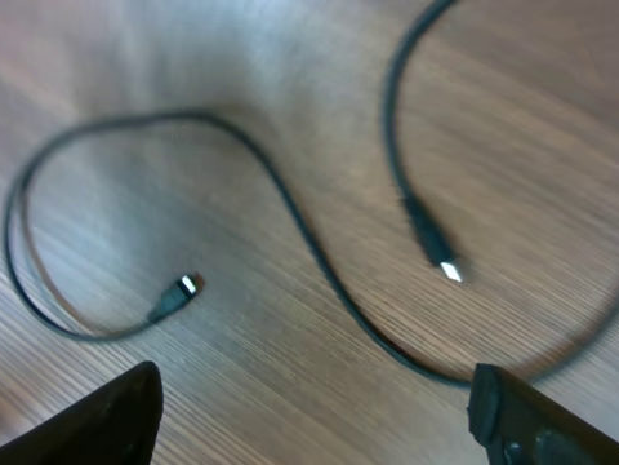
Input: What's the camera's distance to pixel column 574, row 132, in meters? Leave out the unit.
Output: 0.207
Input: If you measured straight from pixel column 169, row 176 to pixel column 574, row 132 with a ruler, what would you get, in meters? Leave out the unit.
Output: 0.238
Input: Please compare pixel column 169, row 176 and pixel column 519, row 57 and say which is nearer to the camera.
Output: pixel column 519, row 57
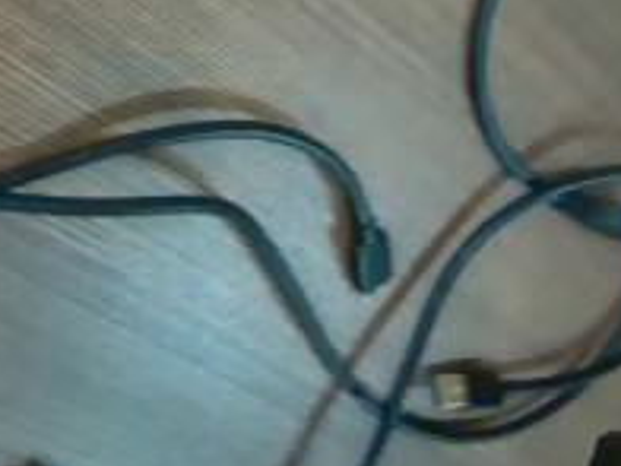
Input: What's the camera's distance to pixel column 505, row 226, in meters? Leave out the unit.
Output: 0.406
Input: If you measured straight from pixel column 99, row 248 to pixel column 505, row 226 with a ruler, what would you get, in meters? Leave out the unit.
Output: 0.164
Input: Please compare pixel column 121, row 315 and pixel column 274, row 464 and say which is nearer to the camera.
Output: pixel column 121, row 315
